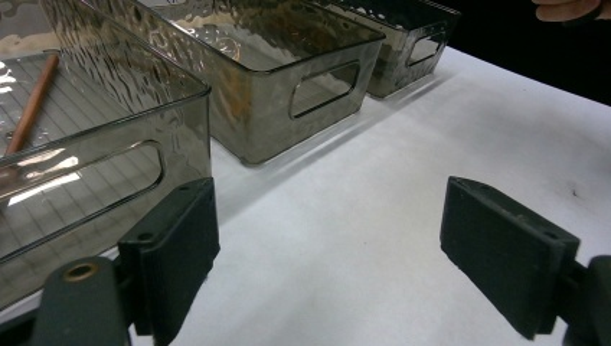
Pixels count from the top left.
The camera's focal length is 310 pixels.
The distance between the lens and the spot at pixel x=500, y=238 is 76 mm.
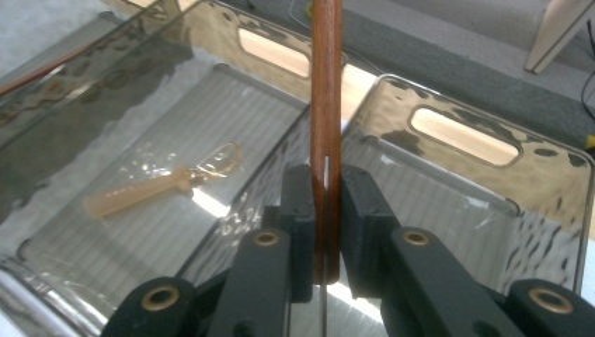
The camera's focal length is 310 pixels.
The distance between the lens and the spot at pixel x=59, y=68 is 234 mm.
